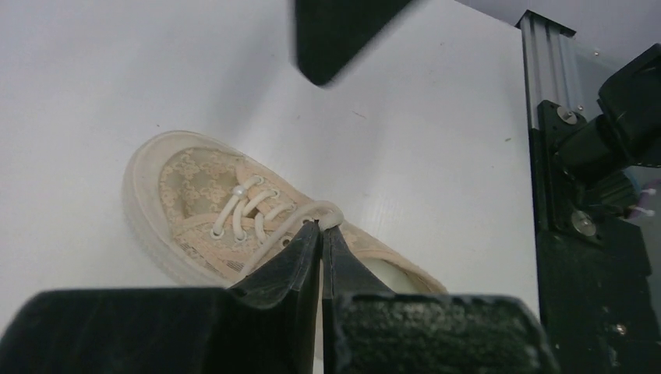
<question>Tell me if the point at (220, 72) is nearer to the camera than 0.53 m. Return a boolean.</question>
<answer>true</answer>
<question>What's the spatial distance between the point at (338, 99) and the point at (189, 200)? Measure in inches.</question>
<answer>~7.8 in</answer>
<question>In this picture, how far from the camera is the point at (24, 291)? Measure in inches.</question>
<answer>~8.5 in</answer>
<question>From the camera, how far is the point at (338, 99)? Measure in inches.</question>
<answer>~14.2 in</answer>
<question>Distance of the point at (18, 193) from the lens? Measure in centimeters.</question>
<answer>~24.0 cm</answer>
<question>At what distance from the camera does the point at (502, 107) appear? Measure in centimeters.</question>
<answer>~42.9 cm</answer>
